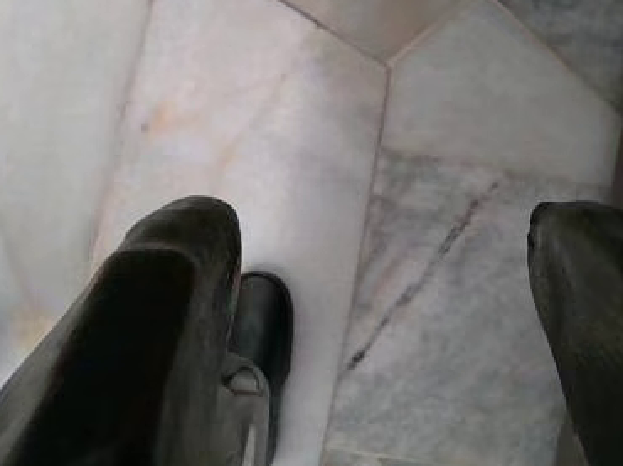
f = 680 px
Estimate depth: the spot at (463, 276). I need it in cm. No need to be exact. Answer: 65 cm
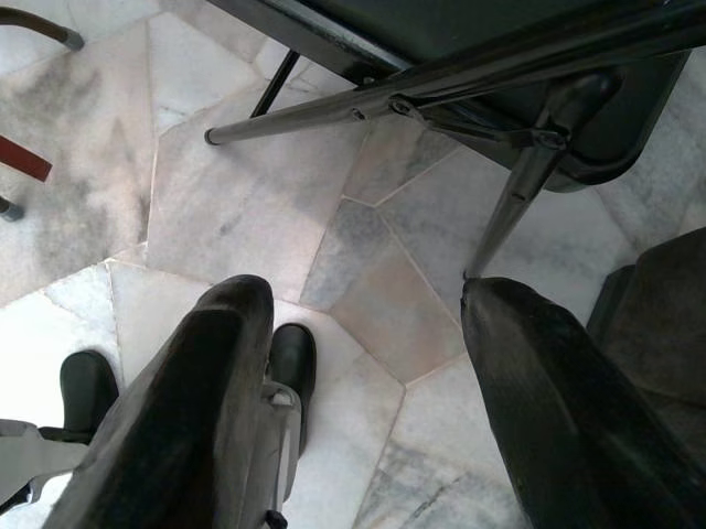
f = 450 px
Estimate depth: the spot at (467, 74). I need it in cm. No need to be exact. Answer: 19 cm
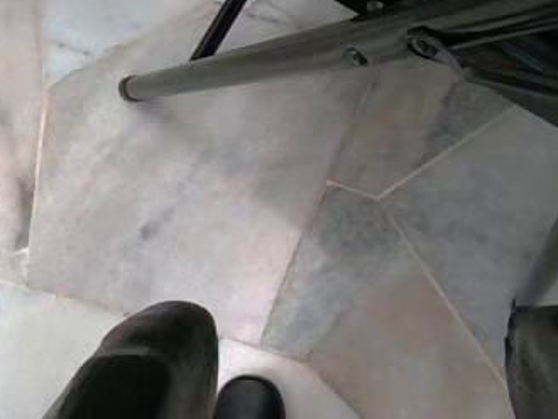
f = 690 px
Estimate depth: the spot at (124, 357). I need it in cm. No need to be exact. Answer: 7 cm
